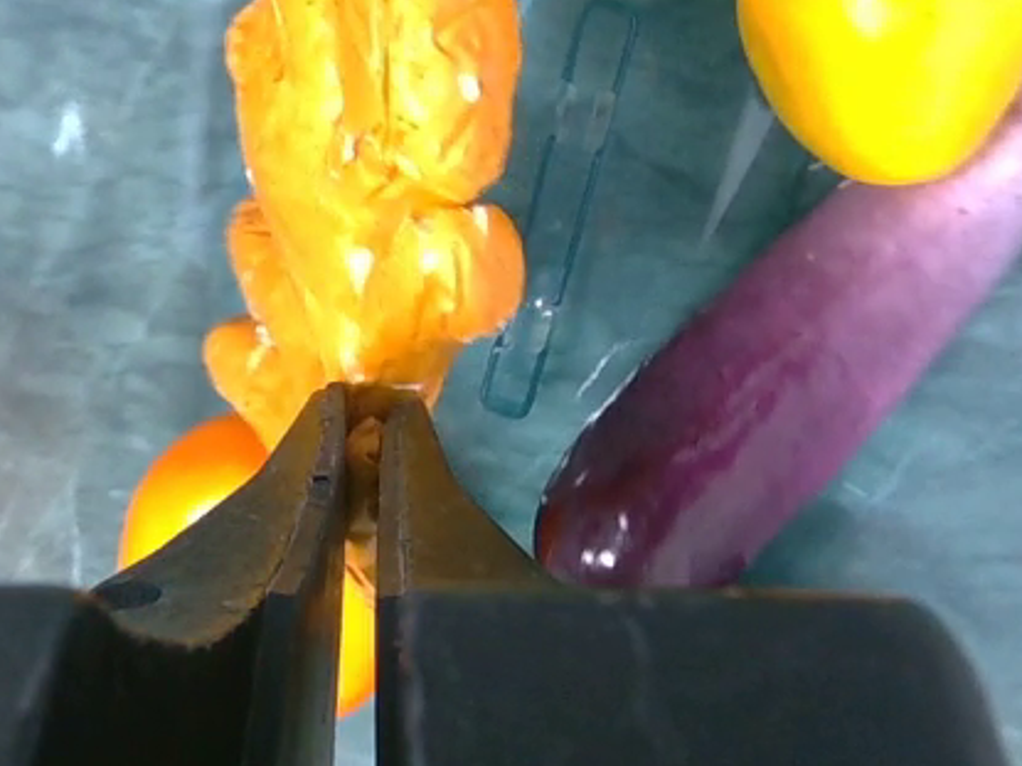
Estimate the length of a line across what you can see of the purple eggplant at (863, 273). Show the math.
Actual span ≈ 3.7 cm
Edge pixels: (805, 217), (941, 349)
Span in the image = sqrt((941 - 805)^2 + (349 - 217)^2) = 190 px
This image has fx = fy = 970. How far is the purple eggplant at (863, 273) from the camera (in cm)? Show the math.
Distance = focal length * actual span / span in the image = 970 * 3.7 / 190 = 18.9 cm
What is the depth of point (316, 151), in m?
0.145
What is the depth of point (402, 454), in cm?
11.5
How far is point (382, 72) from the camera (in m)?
0.136
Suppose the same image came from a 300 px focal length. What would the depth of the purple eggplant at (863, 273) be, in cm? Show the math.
Distance = focal length * actual span / span in the image = 300 * 3.7 / 190 = 5.8 cm
